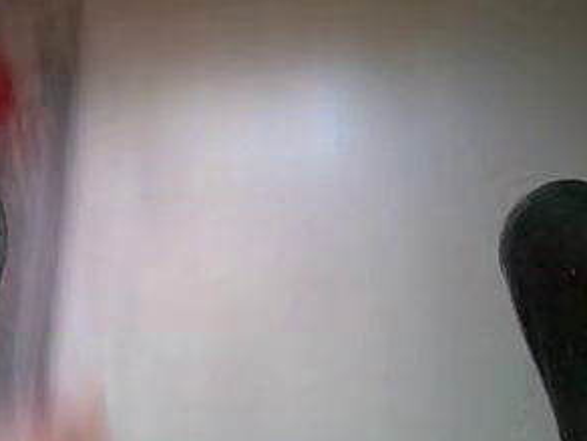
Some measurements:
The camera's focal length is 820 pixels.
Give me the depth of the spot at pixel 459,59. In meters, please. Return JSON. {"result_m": 0.851}
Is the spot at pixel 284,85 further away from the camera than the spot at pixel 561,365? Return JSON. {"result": true}
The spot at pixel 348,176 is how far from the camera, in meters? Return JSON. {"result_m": 0.817}
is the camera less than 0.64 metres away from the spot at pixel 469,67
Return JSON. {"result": false}
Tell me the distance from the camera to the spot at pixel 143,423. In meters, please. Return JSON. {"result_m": 0.750}
